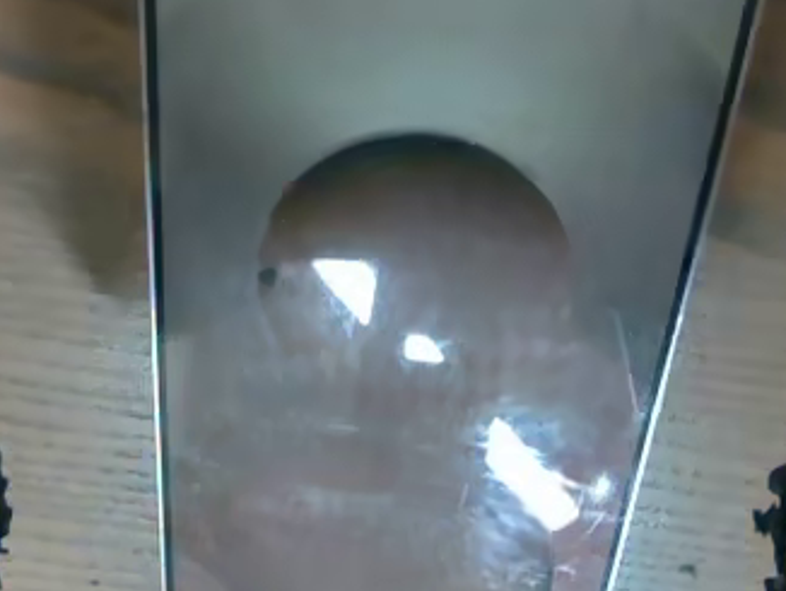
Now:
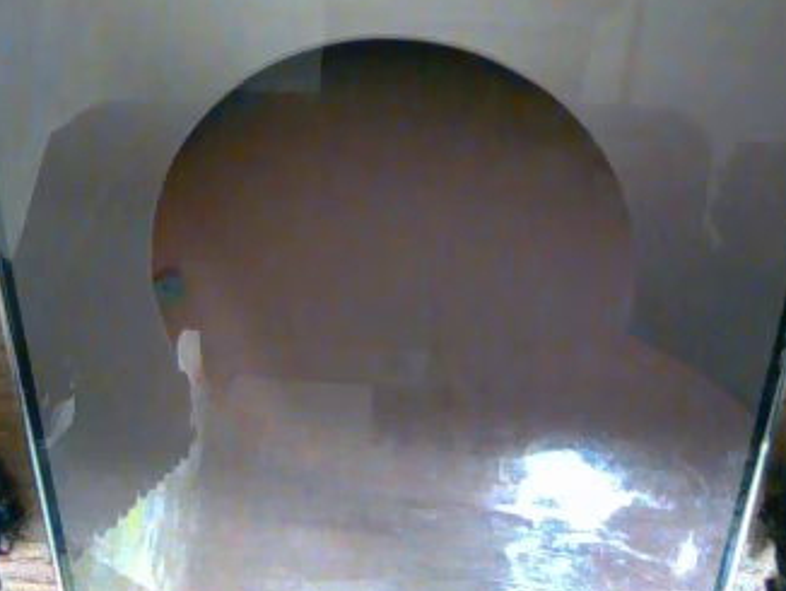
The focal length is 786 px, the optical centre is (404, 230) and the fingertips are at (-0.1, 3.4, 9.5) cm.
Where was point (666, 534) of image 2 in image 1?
[588, 469]
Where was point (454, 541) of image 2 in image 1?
[442, 467]
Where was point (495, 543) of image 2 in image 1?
[470, 470]
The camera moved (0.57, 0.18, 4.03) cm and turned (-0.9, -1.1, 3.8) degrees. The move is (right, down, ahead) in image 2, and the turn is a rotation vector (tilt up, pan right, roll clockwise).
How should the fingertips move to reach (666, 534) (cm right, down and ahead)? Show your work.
In image 1: (588, 469)
Lens distortion: small
With the camera's turn undone = (588, 469) rotated by (0.9, 1.1, -3.8) degrees = (618, 444)
Disparity in y = 444 - 534 = -90 px
Pixels from centre = 444 - 230 = 214 px
Depth = (focal length · move down - pixels from centre · move ahead) / disparity = (786 · 0.18 - 214 · 4.03) / (-90) = (141.48 - 862.42) / (-90) = -720.94 / (-90) = 8.0 cm
Right of the camera = (x - centre x) · depth / focal length = (666 - 404) · 8.0 / 786 = 2.7 cm
Down from the camera = (y - centre y) · depth / focal length = (534 - 230) · 8.0 / 786 = 3.1 cm
From the fingertips = (right, down, depth) - fingertips = (2.7, 3.1, 8.0) - (-0.1, 3.4, 9.5) = (2.8, -0.3, -1.5) cm
Between the fingers? maybe
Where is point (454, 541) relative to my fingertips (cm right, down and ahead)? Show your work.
In image 1: (442, 467)
Lens distortion: small
With the camera's turn undone = (442, 467) rotated by (0.9, 1.1, -3.8) degrees = (472, 450)
Disparity in y = 450 - 541 = -91 px
Pixels from centre = 450 - 230 = 220 px
Depth = (focal length · move down - pixels from centre · move ahead) / disparity = (786 · 0.18 - 220 · 4.03) / (-91) = (141.48 - 886.6) / (-91) = -745.12 / (-91) = 8.2 cm
Right of the camera = (x - centre x) · depth / focal length = (454 - 404) · 8.2 / 786 = 0.5 cm
Down from the camera = (y - centre y) · depth / focal length = (541 - 230) · 8.2 / 786 = 3.2 cm
From the fingertips = (right, down, depth) - fingertips = (0.5, 3.2, 8.2) - (-0.1, 3.4, 9.5) = (0.6, -0.2, -1.3) cm
Between the fingers? yes
